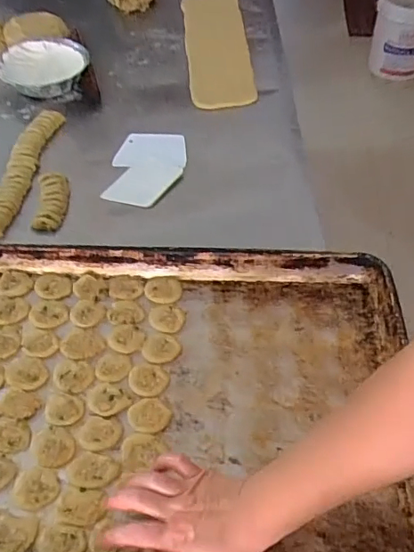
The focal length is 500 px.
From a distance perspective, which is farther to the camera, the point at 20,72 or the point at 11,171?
the point at 20,72

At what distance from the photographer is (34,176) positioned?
2.648 ft

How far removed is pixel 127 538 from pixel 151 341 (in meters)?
0.239

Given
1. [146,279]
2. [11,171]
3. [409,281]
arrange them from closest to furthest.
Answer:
[146,279] < [11,171] < [409,281]

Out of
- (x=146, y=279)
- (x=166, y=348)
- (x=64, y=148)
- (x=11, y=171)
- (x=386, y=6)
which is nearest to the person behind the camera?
(x=166, y=348)

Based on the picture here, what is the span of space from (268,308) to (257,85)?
498mm

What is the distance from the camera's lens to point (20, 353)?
594mm

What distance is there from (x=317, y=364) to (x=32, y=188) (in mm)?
518

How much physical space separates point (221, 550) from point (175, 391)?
7.76 inches

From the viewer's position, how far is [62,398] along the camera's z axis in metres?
0.559

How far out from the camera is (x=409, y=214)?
173.9 cm

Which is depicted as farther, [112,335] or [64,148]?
[64,148]

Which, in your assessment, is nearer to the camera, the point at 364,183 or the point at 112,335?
the point at 112,335

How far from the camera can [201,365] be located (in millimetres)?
596

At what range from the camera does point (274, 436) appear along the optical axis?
21.05 inches

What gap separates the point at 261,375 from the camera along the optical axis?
58.7 centimetres

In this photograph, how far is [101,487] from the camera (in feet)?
1.616

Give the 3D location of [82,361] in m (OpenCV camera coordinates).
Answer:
(-0.150, 0.104, 0.590)

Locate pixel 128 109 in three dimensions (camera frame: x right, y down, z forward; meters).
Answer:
(-0.143, -0.301, 0.931)

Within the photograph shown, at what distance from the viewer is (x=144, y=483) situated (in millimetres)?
451

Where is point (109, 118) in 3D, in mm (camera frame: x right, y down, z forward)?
(-178, -285, 934)

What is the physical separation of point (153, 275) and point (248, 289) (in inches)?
5.10

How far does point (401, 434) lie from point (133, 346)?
0.336 meters
